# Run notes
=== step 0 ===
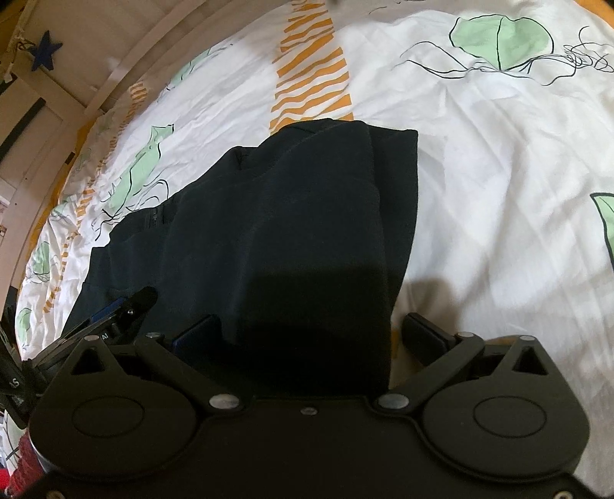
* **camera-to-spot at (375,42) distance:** 23.0 cm
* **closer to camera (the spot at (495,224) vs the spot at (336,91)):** the spot at (495,224)
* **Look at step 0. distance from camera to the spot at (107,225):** 42.9 cm
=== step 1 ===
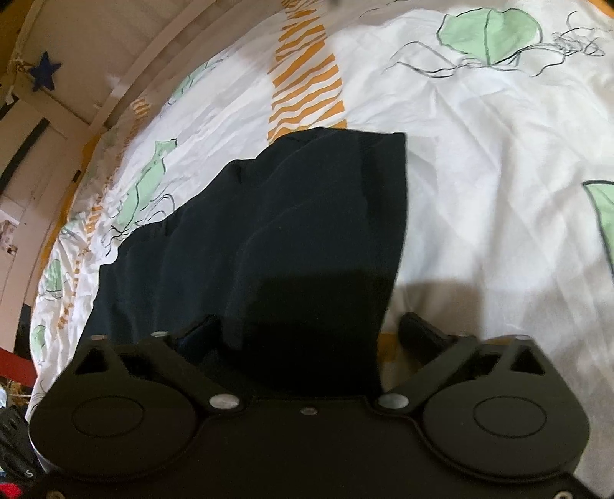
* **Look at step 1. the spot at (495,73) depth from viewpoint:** 12.8 cm
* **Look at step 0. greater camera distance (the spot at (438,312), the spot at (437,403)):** the spot at (438,312)
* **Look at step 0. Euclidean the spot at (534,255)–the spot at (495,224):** 2.4 cm
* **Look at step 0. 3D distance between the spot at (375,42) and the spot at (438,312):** 26.7 cm
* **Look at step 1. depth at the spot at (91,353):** 6.3 cm
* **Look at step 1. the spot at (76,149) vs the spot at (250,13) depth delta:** 35.0 cm
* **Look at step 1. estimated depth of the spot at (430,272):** 12.1 cm
